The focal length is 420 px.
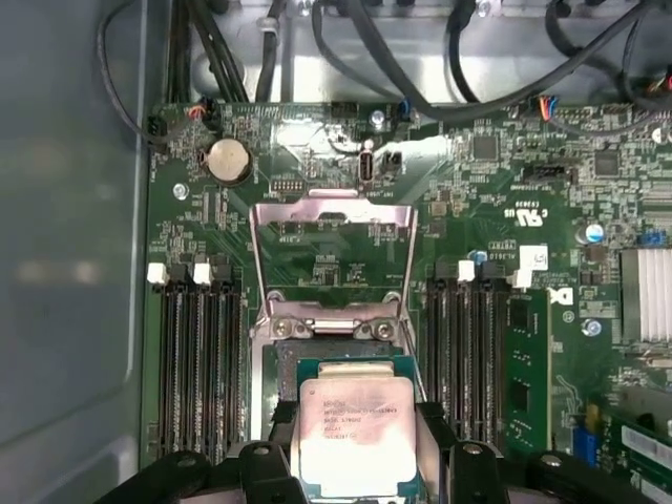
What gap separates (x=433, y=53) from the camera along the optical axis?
0.216m

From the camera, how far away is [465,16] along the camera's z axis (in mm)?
207

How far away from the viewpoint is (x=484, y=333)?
190mm

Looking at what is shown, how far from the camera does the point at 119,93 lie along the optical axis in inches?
7.02

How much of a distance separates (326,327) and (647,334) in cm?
14.4

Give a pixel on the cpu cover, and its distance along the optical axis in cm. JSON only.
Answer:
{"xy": [333, 214], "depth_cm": 19.6}

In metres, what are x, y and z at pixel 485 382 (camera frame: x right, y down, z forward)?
(0.069, 0.058, 0.189)

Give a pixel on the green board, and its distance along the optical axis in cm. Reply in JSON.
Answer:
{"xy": [471, 210], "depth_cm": 19.8}

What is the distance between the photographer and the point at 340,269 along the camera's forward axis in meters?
0.197

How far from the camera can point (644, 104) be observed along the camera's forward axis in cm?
18.6

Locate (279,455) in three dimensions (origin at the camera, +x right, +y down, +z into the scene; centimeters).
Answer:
(-1.4, 5.2, 10.8)

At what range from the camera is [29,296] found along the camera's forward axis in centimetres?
12.9

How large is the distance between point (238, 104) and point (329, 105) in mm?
44

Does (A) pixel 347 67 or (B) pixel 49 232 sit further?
(A) pixel 347 67

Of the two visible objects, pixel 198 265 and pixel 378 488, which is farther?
pixel 198 265

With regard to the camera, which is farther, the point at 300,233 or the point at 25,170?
the point at 300,233

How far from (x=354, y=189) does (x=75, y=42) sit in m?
0.123

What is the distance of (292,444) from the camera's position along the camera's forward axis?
125 millimetres

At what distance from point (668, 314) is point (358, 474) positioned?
154mm
